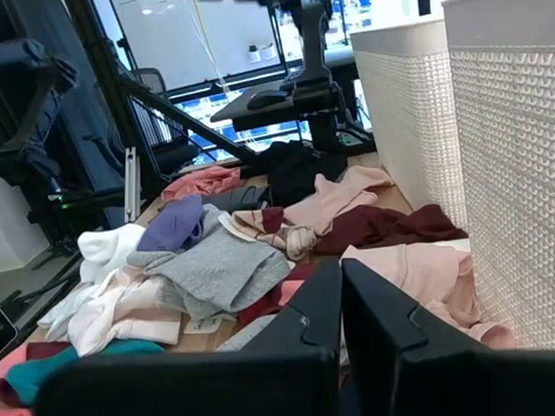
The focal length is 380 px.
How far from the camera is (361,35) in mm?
465

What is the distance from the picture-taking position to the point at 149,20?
3.39 metres

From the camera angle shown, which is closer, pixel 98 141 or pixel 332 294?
pixel 332 294

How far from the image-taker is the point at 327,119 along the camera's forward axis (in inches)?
28.31

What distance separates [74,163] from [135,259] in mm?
2515

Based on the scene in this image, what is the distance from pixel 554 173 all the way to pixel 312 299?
0.340 ft

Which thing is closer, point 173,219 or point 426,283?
point 426,283

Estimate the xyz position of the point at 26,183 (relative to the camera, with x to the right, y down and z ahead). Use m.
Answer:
(-0.516, -0.050, 0.830)

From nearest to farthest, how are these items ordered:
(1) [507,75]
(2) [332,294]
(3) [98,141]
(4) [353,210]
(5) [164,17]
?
(2) [332,294]
(1) [507,75]
(4) [353,210]
(3) [98,141]
(5) [164,17]

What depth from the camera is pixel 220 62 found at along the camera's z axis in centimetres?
356.9

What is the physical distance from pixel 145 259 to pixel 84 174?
8.266 ft

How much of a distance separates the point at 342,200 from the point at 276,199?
0.376 ft

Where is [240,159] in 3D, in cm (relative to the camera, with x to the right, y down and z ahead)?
(-7.0, -9.5, 75.6)

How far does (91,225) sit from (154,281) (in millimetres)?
579

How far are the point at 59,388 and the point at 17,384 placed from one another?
371 mm

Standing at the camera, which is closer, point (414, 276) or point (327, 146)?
point (414, 276)

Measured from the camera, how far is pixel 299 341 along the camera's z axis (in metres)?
0.06

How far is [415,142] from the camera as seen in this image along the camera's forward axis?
378 mm

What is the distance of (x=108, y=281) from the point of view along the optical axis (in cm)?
39.2

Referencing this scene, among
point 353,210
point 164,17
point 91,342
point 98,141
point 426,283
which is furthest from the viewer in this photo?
point 164,17

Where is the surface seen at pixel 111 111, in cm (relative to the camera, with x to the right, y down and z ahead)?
(-30.3, -17.9, 72.7)

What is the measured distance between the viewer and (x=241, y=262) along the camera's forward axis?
0.37 metres

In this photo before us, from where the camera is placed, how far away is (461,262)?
0.27 m
